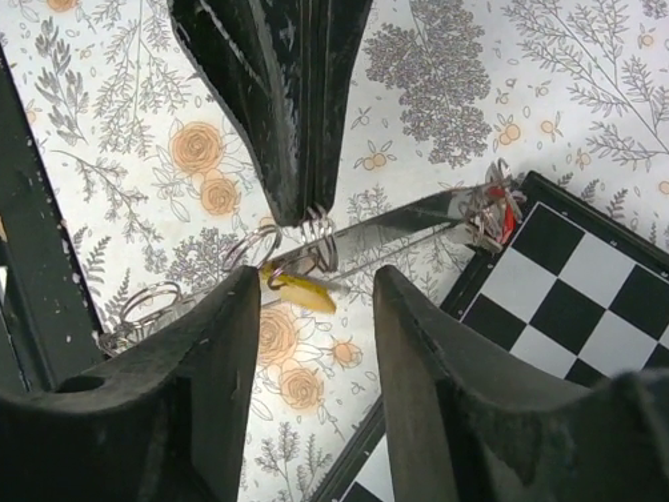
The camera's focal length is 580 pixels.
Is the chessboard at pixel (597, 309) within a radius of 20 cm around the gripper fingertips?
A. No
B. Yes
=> A
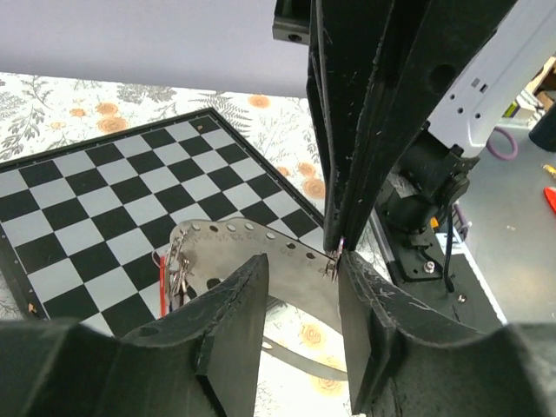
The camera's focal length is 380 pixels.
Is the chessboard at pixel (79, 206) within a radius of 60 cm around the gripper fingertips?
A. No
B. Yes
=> B
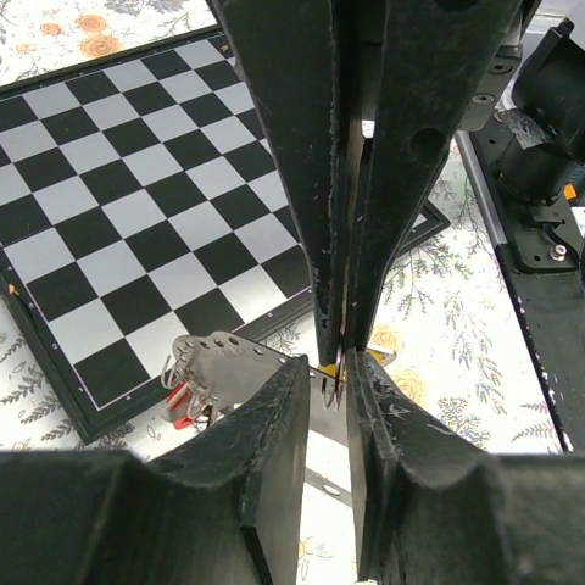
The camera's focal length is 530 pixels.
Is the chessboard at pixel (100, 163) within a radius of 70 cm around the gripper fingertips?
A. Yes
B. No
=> A
